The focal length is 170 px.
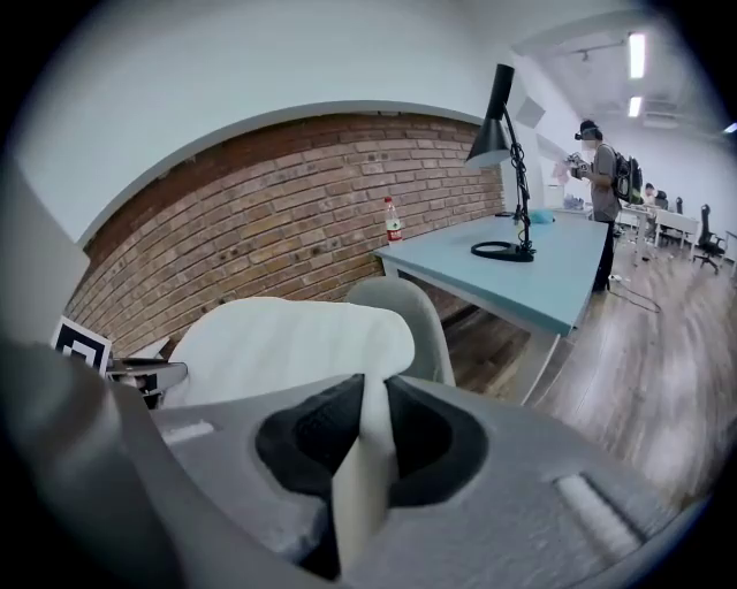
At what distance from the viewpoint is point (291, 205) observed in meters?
0.67

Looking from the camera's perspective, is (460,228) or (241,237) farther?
(460,228)

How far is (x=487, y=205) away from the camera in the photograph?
3.535 ft

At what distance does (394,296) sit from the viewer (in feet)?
1.27

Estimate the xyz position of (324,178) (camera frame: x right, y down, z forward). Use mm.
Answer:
(-206, -488, 680)

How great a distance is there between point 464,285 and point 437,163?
0.86 meters

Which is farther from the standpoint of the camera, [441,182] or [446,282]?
[441,182]

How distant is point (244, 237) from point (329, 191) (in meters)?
0.42

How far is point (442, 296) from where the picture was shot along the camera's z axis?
1.17 meters

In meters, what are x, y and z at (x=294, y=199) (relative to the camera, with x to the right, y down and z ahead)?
(-0.329, -0.386, 0.664)

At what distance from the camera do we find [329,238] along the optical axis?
2.543 ft

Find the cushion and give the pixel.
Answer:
(288,339)

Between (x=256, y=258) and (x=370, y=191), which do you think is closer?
(x=256, y=258)

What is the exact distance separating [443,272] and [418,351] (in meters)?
0.23

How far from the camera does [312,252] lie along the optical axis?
76.7 centimetres

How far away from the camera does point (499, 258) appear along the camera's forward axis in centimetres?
43.1

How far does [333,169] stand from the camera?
68.0cm

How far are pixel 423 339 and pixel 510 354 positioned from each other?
1.01m
